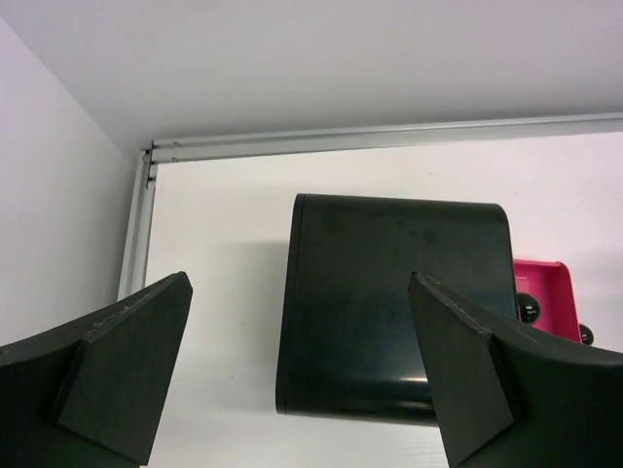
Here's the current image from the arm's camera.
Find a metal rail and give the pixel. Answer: [389, 136]
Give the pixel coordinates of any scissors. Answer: not visible
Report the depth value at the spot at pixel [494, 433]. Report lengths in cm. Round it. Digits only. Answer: 8
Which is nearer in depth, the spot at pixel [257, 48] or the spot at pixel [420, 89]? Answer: spot at pixel [257, 48]
